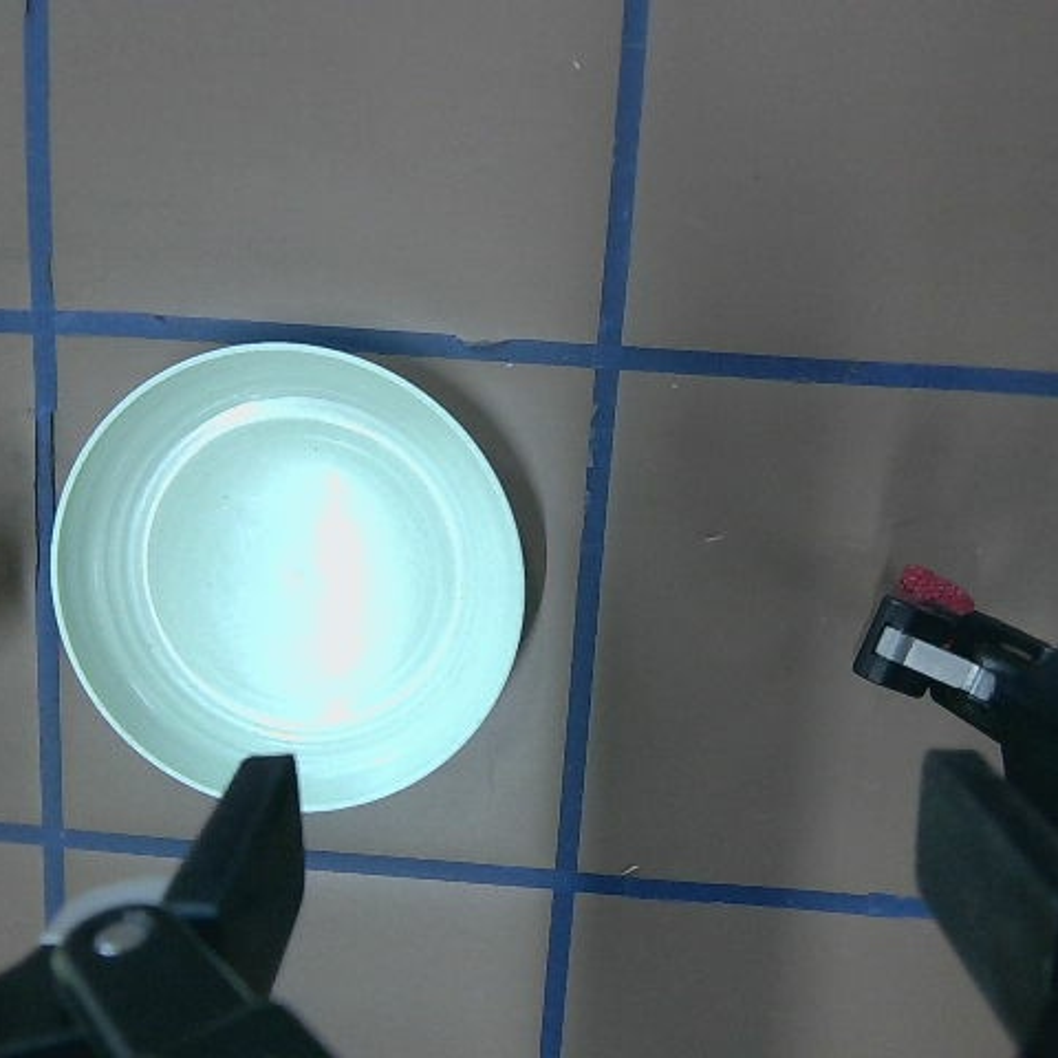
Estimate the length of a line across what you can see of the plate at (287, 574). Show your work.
Actual span ≈ 19.5 cm
Edges: (53, 536), (521, 612)
Span in the image = sqrt((521 - 53)^2 + (612 - 536)^2) = 474 px
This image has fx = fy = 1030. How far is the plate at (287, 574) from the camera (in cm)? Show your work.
Distance = focal length * actual span / span in the image = 1030 * 19.5 / 474 = 42.4 cm
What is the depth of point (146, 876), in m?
0.479
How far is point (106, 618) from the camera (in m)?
0.438
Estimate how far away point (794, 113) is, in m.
0.402
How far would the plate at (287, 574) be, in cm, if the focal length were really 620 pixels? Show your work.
Distance = focal length * actual span / span in the image = 620 * 19.5 / 474 = 25.5 cm
